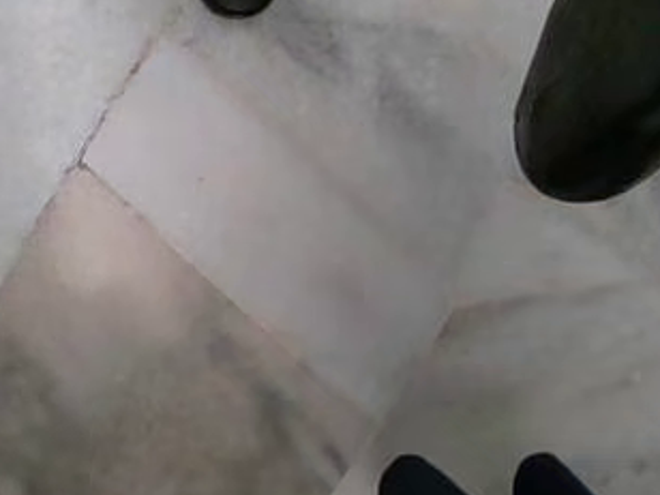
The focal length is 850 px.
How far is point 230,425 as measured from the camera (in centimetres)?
66.6

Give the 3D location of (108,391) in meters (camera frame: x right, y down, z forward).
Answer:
(-0.170, 0.110, 0.644)

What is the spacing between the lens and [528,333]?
2.301 ft

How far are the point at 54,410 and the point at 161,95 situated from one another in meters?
0.254

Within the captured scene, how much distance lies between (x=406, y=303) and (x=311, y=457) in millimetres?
143

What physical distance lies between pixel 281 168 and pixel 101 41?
0.162m

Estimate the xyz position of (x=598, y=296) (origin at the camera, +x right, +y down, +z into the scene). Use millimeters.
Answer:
(212, 39, 709)

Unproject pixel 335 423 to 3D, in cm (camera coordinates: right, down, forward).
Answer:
(0.3, 13.8, 68.2)

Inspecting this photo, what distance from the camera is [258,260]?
0.651 meters

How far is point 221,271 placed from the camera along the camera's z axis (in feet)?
2.123

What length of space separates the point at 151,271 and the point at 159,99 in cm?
12.8

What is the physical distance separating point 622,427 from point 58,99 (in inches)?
20.45

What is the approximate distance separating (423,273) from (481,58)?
0.168 metres

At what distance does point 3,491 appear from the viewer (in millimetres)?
637

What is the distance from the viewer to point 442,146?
66.6 cm

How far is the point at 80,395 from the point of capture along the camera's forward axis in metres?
0.640

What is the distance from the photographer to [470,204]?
0.677 metres

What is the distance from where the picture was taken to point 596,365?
2.351ft
